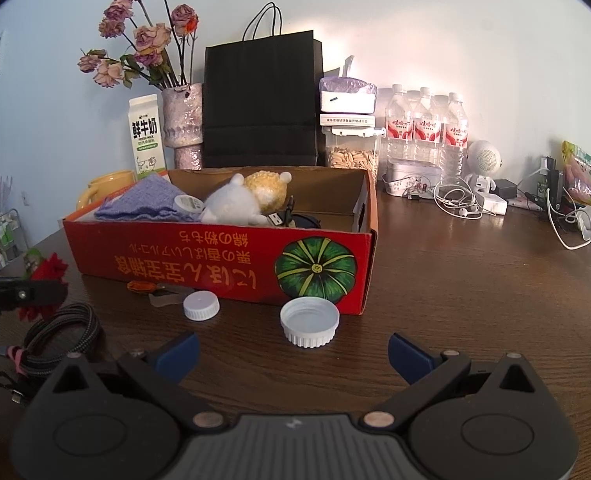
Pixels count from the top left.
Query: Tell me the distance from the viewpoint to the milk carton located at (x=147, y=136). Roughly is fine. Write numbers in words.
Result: Five hundred seventy-eight millimetres.
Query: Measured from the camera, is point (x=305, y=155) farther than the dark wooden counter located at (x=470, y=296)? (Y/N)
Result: Y.
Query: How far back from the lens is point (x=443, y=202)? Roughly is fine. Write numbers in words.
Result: Four hundred sixty-three millimetres.
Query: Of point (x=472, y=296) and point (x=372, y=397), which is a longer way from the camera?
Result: Point (x=472, y=296).
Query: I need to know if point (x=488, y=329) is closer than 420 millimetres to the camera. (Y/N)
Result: Y.
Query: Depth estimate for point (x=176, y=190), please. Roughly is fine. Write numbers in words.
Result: Three hundred forty-eight millimetres.
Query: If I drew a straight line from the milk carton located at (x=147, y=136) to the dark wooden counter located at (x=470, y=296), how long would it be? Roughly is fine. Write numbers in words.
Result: Six hundred seventy-six millimetres.
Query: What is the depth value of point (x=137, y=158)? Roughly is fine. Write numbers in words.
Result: Five hundred eighty-six millimetres.
